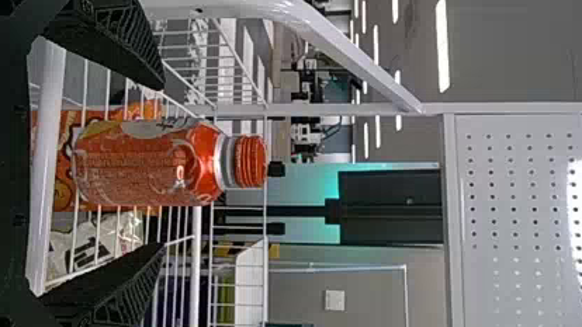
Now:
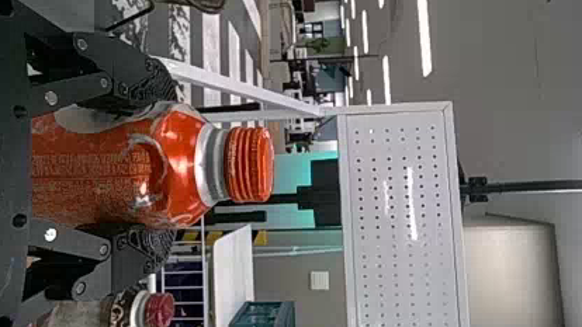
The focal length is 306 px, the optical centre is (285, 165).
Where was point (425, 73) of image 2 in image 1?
[441, 88]
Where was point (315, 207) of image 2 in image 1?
[343, 221]
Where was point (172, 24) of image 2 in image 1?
[190, 24]
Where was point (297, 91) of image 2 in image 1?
[305, 102]
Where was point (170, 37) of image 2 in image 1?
[188, 37]
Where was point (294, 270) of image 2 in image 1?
[310, 287]
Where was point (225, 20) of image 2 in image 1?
[241, 25]
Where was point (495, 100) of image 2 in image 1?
hidden
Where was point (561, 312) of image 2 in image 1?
out of view
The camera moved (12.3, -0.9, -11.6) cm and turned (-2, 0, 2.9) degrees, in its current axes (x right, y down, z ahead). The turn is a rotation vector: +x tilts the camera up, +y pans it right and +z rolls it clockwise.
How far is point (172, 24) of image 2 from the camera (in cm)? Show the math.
Match in image 1: (190, 24)
Lens distortion: small
Corrected for the turn = (190, 24) rotated by (2, 0, -2.9) degrees = (181, 16)
Shift in x = 181 - 172 = 9 px, too small to triangulate
Depth by eye ~ 255.7 cm
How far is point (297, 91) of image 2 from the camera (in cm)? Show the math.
Match in image 1: (305, 102)
Lens distortion: small
Corrected for the turn = (305, 102) rotated by (2, 0, -2.9) degrees = (302, 90)
Shift in x = 302 - 297 = 5 px, too small to triangulate
Depth by eye ~ 835.8 cm
